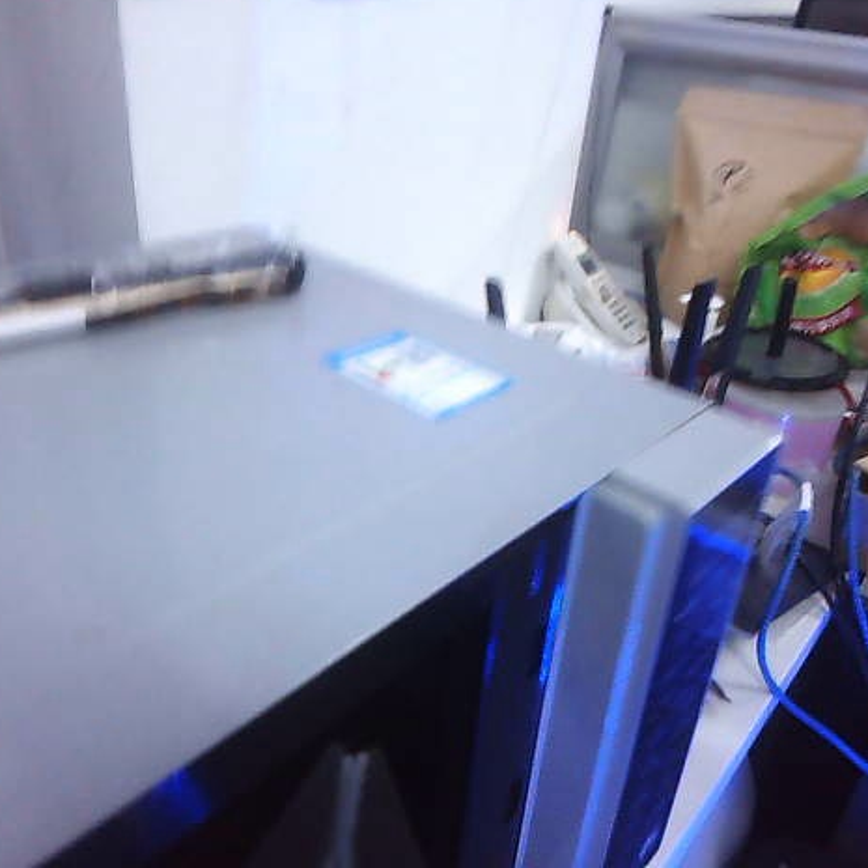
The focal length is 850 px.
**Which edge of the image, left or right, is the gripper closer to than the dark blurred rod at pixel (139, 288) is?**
right

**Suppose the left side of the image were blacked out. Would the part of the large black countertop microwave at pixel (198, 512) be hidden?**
yes

